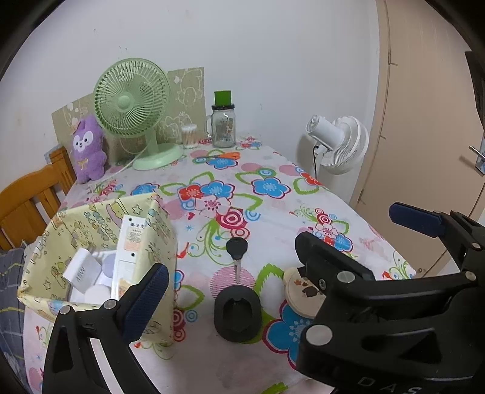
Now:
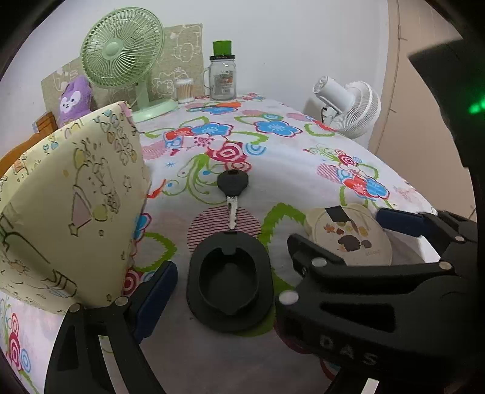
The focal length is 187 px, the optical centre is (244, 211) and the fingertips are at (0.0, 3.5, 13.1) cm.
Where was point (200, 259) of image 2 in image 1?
[222, 305]
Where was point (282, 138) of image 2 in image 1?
[274, 200]
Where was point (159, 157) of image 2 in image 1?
[179, 219]
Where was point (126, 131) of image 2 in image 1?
[163, 219]
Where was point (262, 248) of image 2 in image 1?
[255, 295]
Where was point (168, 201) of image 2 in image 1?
[193, 261]
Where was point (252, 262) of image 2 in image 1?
[249, 305]
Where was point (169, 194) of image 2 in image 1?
[193, 256]
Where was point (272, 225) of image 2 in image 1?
[262, 279]
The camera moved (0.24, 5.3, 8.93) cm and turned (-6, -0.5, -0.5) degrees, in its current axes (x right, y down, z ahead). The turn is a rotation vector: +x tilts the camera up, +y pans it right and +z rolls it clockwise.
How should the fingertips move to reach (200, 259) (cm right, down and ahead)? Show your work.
Same point in image 1: (222, 305)
Lens distortion: too large to triangulate
Depth ≈ 11.8 cm
Right of the camera ≈ -2.9 cm
Down from the camera ≈ 3.2 cm
Offset = (right, down, depth) − fingertips = (-2.9, 3.2, 11.8) − (0.0, 3.5, 13.1) = (-2.9, -0.3, -1.3) cm
Is that point where the fingertips would close? maybe
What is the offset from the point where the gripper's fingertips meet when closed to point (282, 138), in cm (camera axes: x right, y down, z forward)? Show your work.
Same point in image 1: (274, 200)
Lens distortion: too large to triangulate
Depth ≈ 26.3 cm
Right of the camera ≈ 5.8 cm
Down from the camera ≈ -11.2 cm
Offset = (right, down, depth) − fingertips = (5.8, -11.2, 26.3) − (0.0, 3.5, 13.1) = (5.8, -14.7, 13.2) cm
Is that point where the fingertips would close? no
